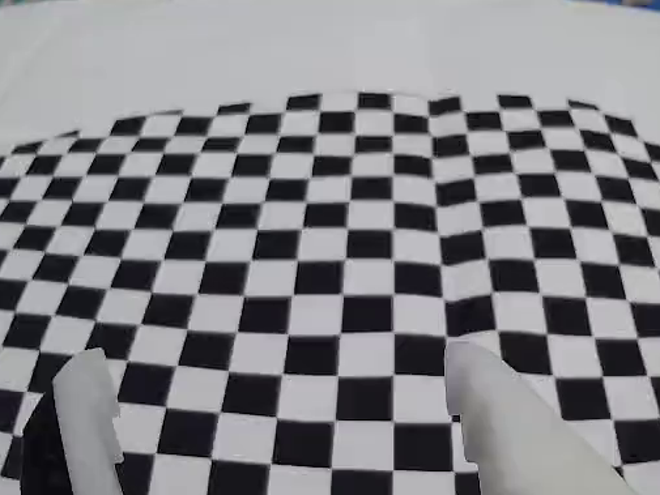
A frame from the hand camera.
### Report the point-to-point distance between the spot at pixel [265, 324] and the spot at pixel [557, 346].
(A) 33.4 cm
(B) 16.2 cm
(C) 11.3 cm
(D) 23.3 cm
(C)

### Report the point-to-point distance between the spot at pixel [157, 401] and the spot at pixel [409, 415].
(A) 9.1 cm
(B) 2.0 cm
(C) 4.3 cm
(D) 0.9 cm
(A)

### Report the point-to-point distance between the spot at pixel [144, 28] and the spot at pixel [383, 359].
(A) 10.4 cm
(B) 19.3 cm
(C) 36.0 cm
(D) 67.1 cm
(C)

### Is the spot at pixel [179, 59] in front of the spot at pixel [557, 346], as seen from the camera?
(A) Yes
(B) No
(B)

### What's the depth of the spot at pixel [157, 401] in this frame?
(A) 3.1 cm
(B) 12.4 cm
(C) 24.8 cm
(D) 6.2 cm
(C)

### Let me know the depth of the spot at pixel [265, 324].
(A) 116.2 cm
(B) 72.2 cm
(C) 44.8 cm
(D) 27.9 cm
(D)

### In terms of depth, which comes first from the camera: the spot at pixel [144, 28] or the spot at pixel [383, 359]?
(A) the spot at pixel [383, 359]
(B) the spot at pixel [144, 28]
(A)

